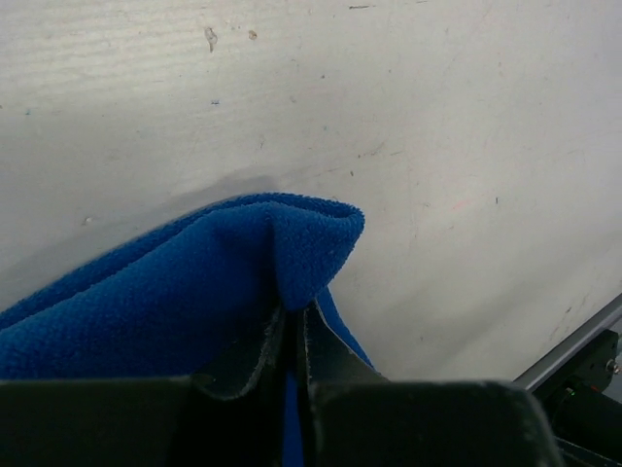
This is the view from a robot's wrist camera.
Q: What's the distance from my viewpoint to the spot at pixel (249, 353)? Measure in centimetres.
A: The picture puts the spot at pixel (249, 353) at a depth of 8.8 cm.
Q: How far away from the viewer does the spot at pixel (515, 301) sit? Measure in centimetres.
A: The distance from the camera to the spot at pixel (515, 301) comes out to 27.4 cm.
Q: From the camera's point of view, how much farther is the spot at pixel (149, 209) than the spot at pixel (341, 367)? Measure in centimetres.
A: Taking the spot at pixel (341, 367) as the reference, the spot at pixel (149, 209) is farther away by 5.0 cm.
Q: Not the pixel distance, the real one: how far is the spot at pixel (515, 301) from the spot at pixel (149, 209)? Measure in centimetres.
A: Going straight from the spot at pixel (515, 301) to the spot at pixel (149, 209) covers 25.5 cm.
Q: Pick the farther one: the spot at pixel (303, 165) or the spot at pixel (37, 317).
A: In terms of distance to the camera, between the spot at pixel (303, 165) and the spot at pixel (37, 317) the larger belongs to the spot at pixel (303, 165).
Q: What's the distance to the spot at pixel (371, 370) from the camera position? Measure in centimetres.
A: The depth of the spot at pixel (371, 370) is 7.9 cm.
